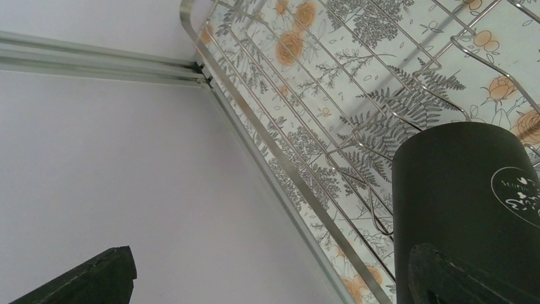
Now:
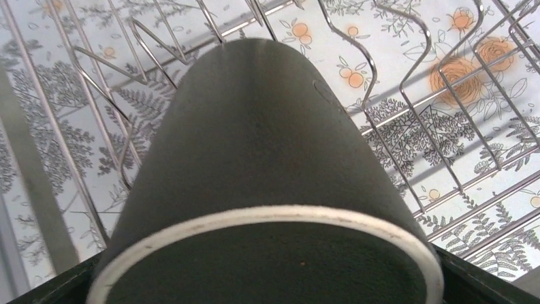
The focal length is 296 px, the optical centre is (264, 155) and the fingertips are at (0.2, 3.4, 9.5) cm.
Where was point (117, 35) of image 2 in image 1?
[326, 97]
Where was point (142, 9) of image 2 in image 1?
[337, 71]
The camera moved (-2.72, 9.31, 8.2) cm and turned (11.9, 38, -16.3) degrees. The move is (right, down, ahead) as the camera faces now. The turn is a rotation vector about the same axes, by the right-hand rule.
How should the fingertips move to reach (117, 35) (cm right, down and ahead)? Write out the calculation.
Match in image 1: (326, 97)
Lens distortion: small
With the camera's turn undone = (326, 97) rotated by (-11.9, -38, 16.3) degrees = (127, 149)
Shift in y = 149 - 35 = 114 px
Pixels from centre = 149 - 155 = -6 px
Depth = (focal length * move down - pixels from centre * move ahead) / shift = (296 * 9.31 - (-6) * 8.2) / 114 = (2755.76 - (-49.2)) / 114 = 2804.96 / 114 = 24.6 cm
Right of the camera: about -12.3 cm
Down from the camera: about -10.1 cm
From the fingertips = (right, down, depth) - fingertips = (-12.3, -10.1, 24.6) - (0.2, 3.4, 9.5) = (-12.5, -13.5, 15.1) cm
Would the fingertips close on that exact spot? no
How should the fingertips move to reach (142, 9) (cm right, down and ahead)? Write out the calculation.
Match in image 1: (337, 71)
Lens distortion: small
With the camera's turn undone = (337, 71) rotated by (-11.9, -38, 16.3) degrees = (147, 129)
Shift in y = 129 - 9 = 120 px
Pixels from centre = 129 - 155 = -26 px
Depth = (focal length * move down - pixels from centre * move ahead) / shift = (296 * 9.31 - (-26) * 8.2) / 120 = (2755.76 - (-213.2)) / 120 = 2968.96 / 120 = 24.7 cm
Right of the camera: about -10.3 cm
Down from the camera: about -12.3 cm
From the fingertips = (right, down, depth) - fingertips = (-10.3, -12.3, 24.7) - (0.2, 3.4, 9.5) = (-10.5, -15.7, 15.2) cm
Would the fingertips close on that exact spot? no
